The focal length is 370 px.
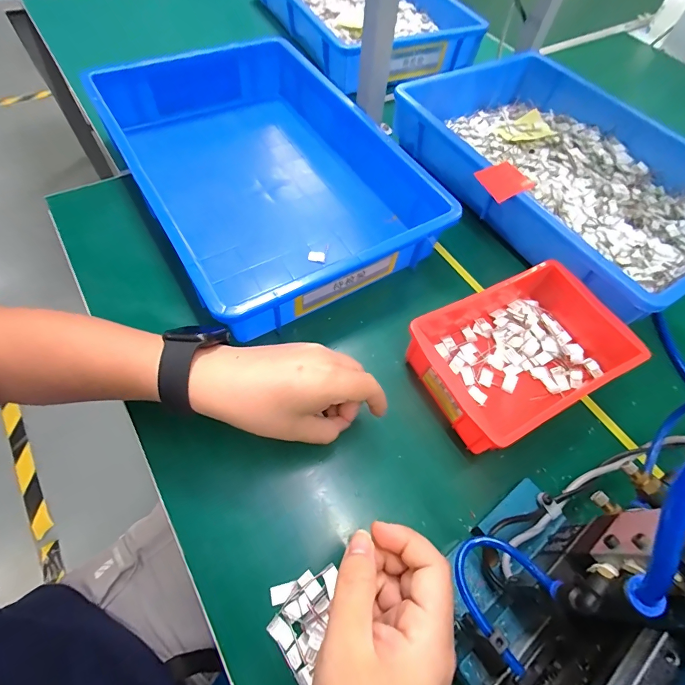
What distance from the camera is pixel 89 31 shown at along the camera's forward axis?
749 mm

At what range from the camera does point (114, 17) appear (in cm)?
73.5

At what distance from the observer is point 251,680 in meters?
0.257

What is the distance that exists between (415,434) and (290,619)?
18.0cm

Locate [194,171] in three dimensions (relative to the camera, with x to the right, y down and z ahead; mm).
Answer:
(-207, -240, 523)

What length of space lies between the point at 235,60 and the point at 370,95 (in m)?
0.207

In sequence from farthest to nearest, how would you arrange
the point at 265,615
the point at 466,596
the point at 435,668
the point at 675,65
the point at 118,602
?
the point at 675,65, the point at 118,602, the point at 265,615, the point at 466,596, the point at 435,668

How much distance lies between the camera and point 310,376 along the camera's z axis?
26.3 centimetres

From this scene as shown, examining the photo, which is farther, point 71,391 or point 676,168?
point 676,168

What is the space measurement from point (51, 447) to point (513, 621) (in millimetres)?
1082

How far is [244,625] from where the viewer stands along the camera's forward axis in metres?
0.271

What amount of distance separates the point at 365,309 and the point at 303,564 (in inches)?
10.01

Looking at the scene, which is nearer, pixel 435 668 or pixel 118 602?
pixel 435 668

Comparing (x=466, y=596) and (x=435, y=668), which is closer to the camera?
(x=435, y=668)

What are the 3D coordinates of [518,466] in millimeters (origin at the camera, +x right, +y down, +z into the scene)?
(164, 115, 348)

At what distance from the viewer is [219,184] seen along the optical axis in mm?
526

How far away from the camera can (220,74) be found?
54.8 centimetres

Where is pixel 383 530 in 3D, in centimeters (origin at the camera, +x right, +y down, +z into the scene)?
(2.6, 11.9, 23.6)

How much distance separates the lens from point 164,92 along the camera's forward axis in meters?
0.515

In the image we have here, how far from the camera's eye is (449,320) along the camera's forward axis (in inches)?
15.12

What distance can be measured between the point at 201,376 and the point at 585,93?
659 mm

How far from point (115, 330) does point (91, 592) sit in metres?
0.335

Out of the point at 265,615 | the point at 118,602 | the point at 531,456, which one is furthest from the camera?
the point at 118,602
